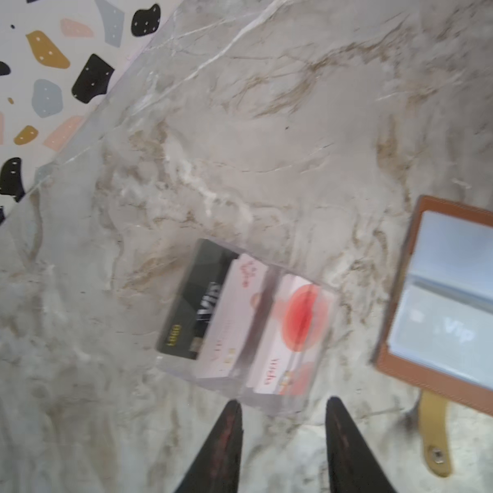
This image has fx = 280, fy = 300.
**Question:** If someone slid the tan card holder at column 459, row 391 over to the white credit card at column 240, row 296, would it travel up or down in the frame?
**Answer:** up

**Question:** Which way across the photo must the tan card holder at column 459, row 391 be dragged so that it reaches the white credit card at column 240, row 296? Answer right or left.
**Answer:** left

**Question:** To place the tan card holder at column 459, row 391 at the dark Vip card at column 193, row 307, would a person move it down or up in the picture?
**Answer:** up

**Question:** Which direction, right or left, would a robot push the dark Vip card at column 193, row 307 to get it to the tan card holder at column 459, row 391?
**Answer:** right

**Question:** Is the dark Vip card at column 193, row 307 too wide to grasp if the fingers open to 5.2 centimetres?
**Answer:** no

**Question:** Is the width of the white credit card at column 240, row 296 smaller than 7 centimetres?
**Answer:** yes

